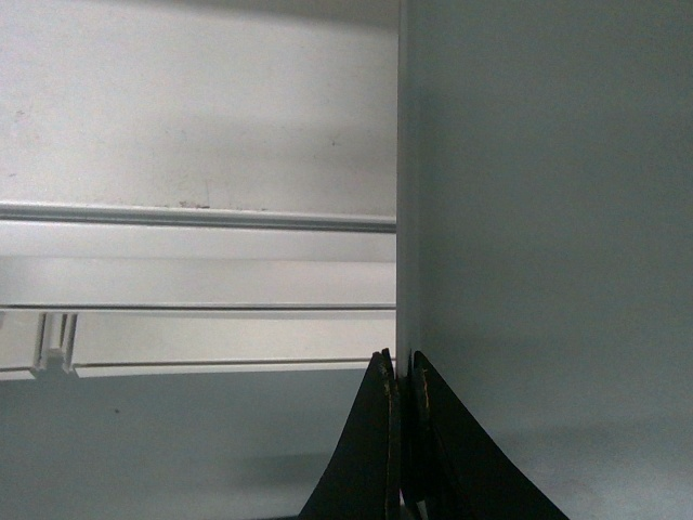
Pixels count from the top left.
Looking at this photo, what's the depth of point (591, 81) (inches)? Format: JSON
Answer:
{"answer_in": 5.3}
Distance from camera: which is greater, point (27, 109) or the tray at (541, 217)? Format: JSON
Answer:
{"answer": "point (27, 109)"}
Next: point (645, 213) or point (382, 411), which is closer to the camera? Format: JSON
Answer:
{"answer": "point (382, 411)"}
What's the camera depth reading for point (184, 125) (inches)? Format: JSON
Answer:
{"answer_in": 9.2}
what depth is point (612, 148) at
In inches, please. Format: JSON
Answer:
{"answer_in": 5.3}
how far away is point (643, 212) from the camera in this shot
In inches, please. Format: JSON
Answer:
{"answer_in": 5.2}
